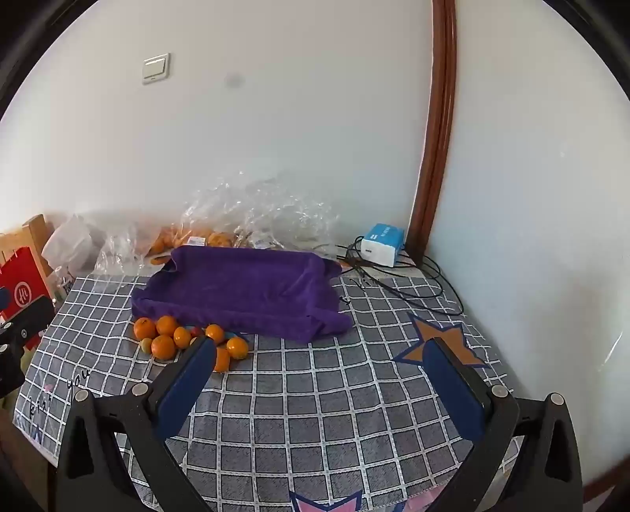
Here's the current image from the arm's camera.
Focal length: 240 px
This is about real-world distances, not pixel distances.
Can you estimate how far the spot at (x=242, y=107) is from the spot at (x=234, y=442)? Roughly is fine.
68 centimetres
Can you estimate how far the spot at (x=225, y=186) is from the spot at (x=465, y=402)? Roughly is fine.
66 centimetres
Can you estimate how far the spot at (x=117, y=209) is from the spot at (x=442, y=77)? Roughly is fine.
105 centimetres
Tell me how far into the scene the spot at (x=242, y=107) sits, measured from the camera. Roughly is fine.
49 centimetres
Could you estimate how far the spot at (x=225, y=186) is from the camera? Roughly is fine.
59 centimetres
